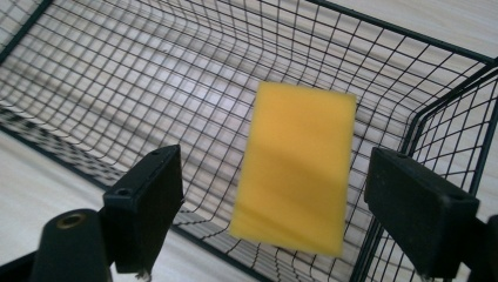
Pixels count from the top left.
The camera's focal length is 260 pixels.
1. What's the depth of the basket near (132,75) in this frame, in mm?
229 mm
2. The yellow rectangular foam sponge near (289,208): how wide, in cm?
6.6 cm
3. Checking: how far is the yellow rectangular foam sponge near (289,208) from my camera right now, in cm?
15.5 cm
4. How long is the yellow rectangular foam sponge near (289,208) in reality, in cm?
10.4 cm
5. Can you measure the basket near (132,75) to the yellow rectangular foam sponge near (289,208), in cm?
17.9 cm
